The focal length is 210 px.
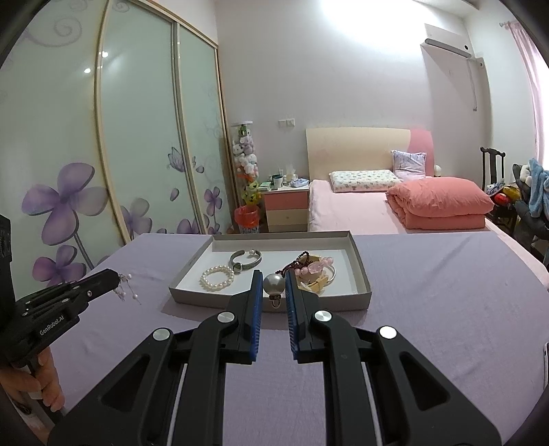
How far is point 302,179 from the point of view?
216.6cm

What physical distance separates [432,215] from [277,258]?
3.423 ft

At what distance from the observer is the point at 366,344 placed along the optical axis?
65 millimetres

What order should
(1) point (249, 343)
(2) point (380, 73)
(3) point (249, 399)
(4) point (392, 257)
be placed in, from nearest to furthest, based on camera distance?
(1) point (249, 343), (3) point (249, 399), (4) point (392, 257), (2) point (380, 73)

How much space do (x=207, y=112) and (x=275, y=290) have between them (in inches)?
83.13

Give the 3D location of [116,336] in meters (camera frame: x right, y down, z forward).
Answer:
(-0.268, 0.192, 0.245)

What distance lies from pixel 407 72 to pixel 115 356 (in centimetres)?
292.1

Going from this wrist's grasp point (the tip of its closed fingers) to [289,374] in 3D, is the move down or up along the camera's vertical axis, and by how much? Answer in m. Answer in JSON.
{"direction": "down", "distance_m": 0.140}

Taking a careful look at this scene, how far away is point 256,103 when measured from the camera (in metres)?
2.054

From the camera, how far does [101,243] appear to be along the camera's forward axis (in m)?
0.747

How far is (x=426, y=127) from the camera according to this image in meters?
1.770

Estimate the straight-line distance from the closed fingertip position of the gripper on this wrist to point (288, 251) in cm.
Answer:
33.4

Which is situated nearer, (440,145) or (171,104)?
(171,104)

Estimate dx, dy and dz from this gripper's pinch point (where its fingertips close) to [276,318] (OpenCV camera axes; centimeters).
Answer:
(0.3, 10.4, 15.9)

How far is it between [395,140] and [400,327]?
2.240m

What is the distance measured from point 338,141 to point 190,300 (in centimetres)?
211.6

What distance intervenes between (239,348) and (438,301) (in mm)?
343

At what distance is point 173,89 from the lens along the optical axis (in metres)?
1.272

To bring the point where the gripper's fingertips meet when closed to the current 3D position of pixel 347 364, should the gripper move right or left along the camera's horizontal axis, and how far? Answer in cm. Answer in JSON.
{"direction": "right", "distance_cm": 2.1}

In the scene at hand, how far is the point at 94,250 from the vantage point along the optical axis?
2.298ft

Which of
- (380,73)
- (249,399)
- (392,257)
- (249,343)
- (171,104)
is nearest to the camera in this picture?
(249,343)

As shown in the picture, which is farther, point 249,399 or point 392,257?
point 392,257

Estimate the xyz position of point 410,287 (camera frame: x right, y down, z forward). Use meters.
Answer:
(0.232, 0.110, 0.296)

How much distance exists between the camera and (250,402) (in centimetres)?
16.7

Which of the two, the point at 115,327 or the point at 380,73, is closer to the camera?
the point at 115,327

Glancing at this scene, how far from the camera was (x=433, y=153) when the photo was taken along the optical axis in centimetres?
179.4

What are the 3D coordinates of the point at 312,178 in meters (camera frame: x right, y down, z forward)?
(0.408, -0.469, 2.193)
